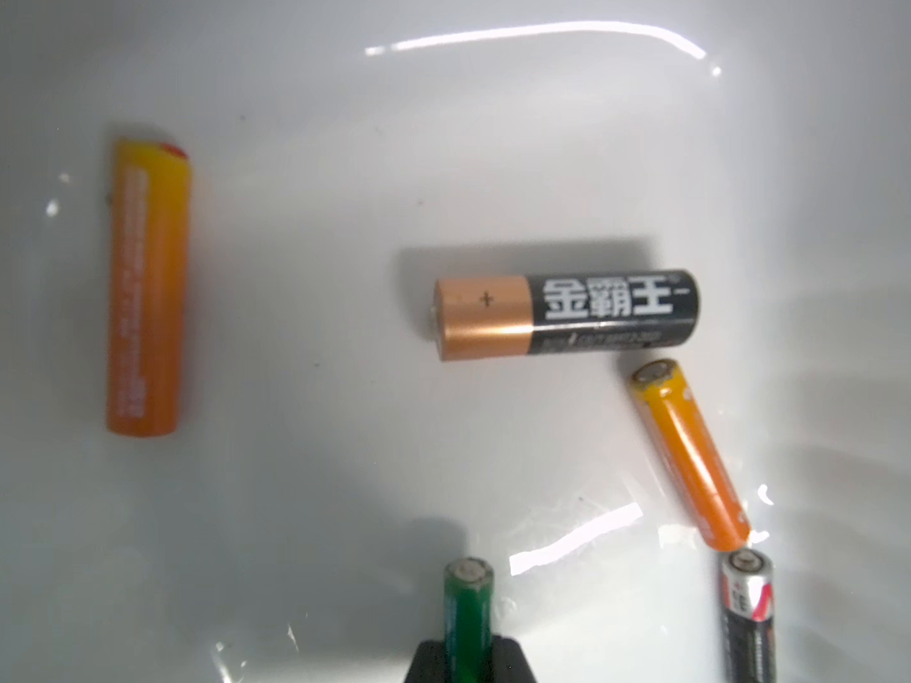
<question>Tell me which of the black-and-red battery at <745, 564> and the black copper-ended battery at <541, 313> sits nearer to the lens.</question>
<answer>It's the black copper-ended battery.</answer>
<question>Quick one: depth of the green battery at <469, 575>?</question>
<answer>The camera is 8.6 cm from the green battery at <469, 575>.</answer>
